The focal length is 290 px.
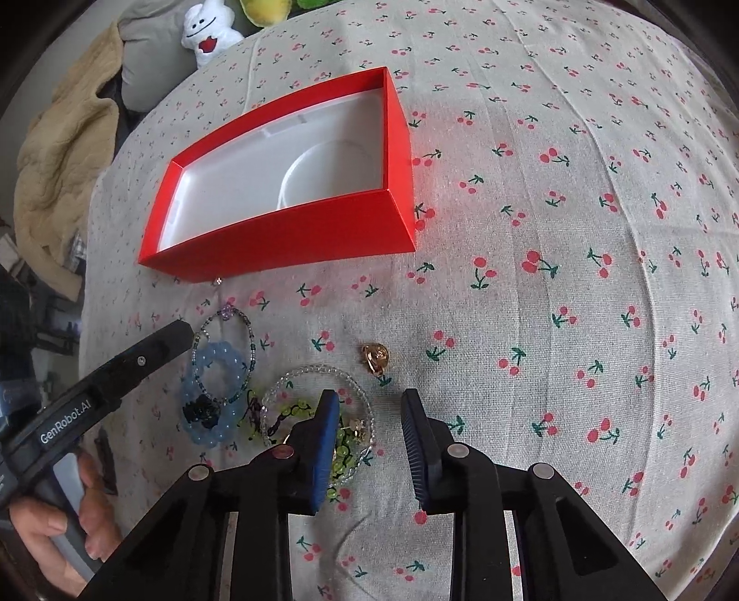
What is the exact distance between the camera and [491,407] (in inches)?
4.60

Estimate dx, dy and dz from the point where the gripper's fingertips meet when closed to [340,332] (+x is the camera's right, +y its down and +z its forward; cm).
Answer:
(-1.6, -3.3, 1.4)

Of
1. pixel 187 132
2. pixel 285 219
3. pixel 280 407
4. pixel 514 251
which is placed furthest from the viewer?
pixel 187 132

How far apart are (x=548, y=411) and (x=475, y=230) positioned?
9.5 cm

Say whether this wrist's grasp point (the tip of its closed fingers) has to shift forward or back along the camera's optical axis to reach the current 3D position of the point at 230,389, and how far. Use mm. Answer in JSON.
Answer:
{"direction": "forward", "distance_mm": 31}

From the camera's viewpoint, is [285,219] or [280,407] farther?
[280,407]

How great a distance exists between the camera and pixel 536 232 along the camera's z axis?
0.12 m

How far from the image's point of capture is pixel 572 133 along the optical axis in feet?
0.38

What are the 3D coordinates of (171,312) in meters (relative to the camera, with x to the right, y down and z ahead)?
(-0.156, -0.010, 0.183)

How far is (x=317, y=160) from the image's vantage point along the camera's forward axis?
4.97 inches

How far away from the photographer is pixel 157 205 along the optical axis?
14.9 centimetres

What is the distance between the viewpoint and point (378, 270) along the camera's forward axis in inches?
5.68

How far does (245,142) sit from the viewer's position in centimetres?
13.8

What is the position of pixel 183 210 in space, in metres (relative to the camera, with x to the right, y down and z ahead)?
(-0.127, -0.077, 0.150)

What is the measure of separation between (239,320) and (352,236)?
0.302ft

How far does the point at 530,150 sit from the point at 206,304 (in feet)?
0.76

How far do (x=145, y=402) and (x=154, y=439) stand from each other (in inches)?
1.30

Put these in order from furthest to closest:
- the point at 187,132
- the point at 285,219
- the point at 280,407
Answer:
the point at 187,132 → the point at 280,407 → the point at 285,219

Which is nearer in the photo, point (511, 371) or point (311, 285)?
point (511, 371)

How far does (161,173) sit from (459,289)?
0.32 metres

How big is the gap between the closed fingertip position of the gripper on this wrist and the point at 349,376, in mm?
19

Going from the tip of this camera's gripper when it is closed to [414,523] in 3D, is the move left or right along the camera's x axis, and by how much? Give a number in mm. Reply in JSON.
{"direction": "right", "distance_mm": 21}

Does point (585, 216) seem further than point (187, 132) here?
No

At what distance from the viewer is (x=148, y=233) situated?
5.74 inches

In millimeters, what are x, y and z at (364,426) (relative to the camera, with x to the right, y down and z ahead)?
(-3, 50, 135)

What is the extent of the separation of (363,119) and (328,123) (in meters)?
0.02

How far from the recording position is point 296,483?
6.8cm
